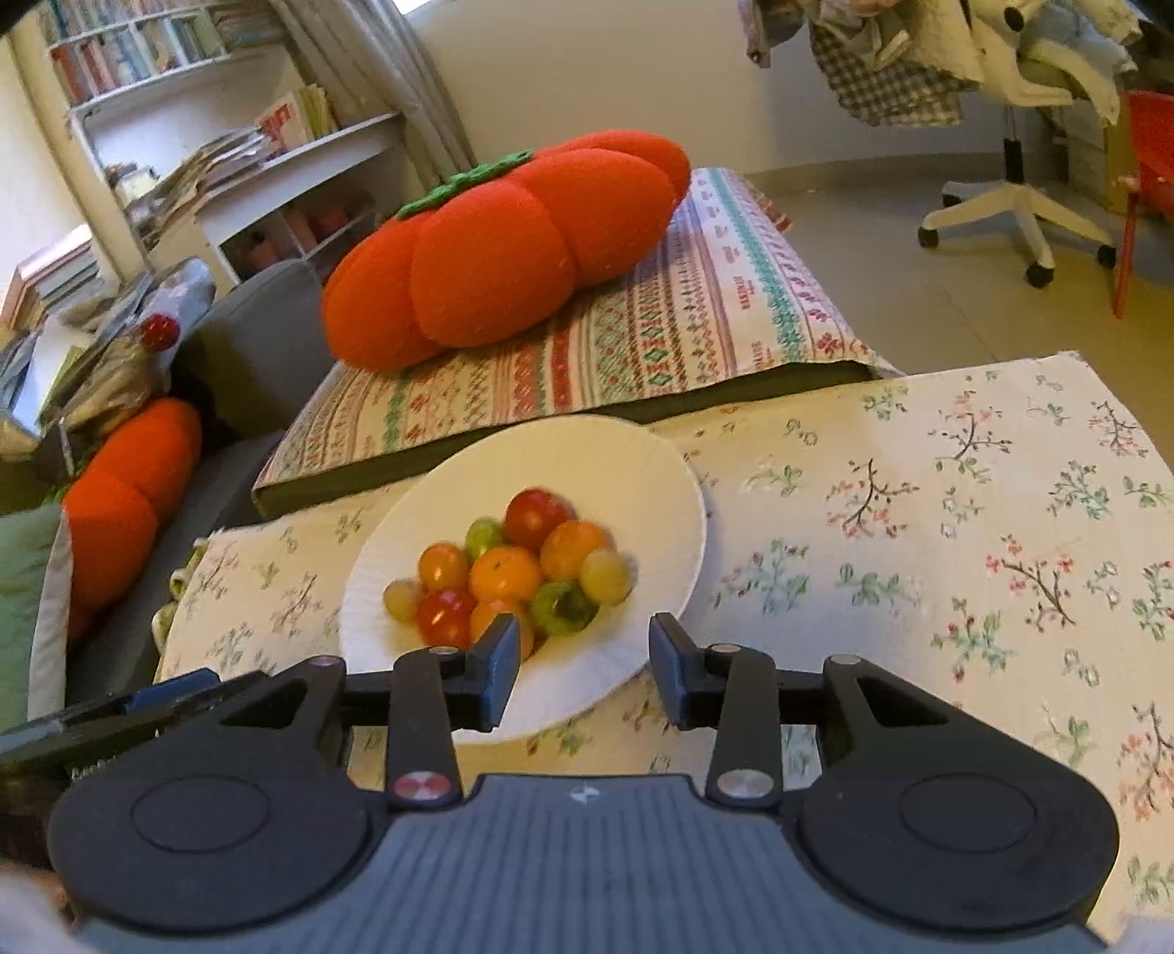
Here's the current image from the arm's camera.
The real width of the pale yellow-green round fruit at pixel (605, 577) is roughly 2.6 centimetres.
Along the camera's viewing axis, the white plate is 30.7 centimetres out.
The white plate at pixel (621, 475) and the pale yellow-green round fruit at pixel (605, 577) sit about 7.4 centimetres from each other.
